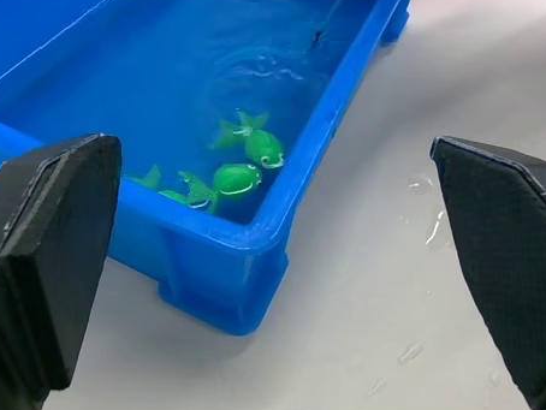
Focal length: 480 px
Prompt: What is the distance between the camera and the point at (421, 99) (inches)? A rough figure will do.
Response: roughly 12 inches

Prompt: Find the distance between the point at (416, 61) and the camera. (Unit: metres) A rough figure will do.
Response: roughly 0.33 metres

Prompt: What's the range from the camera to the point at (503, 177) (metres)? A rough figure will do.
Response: roughly 0.08 metres

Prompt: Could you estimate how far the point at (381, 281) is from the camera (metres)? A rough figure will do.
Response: roughly 0.22 metres

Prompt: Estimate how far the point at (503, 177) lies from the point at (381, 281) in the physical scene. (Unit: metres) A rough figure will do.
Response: roughly 0.15 metres

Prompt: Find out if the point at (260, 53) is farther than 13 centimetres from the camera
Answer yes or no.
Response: yes

